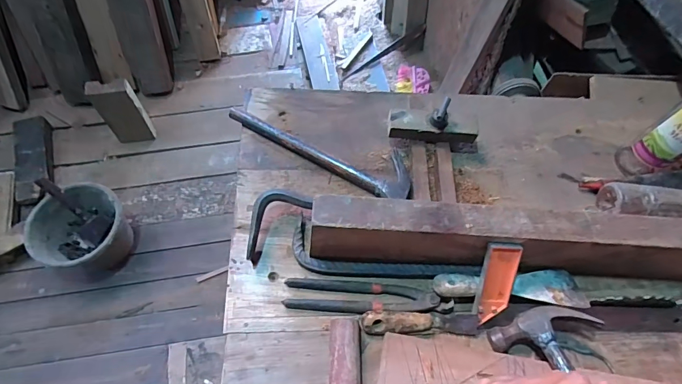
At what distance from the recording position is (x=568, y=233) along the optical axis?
48.2 centimetres

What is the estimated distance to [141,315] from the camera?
1303 millimetres

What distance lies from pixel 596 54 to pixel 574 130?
0.748 meters

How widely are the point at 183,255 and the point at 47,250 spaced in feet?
1.324

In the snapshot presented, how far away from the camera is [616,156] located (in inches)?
27.08

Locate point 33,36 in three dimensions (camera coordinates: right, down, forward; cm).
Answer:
(-125.1, -63.3, 160.8)

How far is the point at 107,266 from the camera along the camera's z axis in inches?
53.80

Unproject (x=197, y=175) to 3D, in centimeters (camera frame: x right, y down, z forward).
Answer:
(-56.4, -6.3, 155.1)

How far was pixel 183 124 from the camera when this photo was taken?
1682 mm

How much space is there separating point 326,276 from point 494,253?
219 millimetres

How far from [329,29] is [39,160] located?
4.311 ft

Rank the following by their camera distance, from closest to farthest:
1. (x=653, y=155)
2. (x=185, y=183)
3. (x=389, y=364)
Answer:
(x=389, y=364) → (x=653, y=155) → (x=185, y=183)

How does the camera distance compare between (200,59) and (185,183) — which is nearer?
(185,183)

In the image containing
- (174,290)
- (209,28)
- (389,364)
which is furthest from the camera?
(209,28)

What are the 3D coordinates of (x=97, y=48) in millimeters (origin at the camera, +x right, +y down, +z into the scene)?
(-972, -572, 1579)

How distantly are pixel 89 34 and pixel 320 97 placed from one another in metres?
1.361

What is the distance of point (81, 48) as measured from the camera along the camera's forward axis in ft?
5.121

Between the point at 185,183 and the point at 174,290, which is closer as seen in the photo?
the point at 174,290

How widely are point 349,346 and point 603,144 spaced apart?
0.571 m

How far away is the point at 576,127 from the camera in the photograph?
71.9 cm

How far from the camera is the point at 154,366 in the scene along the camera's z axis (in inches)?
48.76

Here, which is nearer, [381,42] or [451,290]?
[451,290]

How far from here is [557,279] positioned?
543 mm
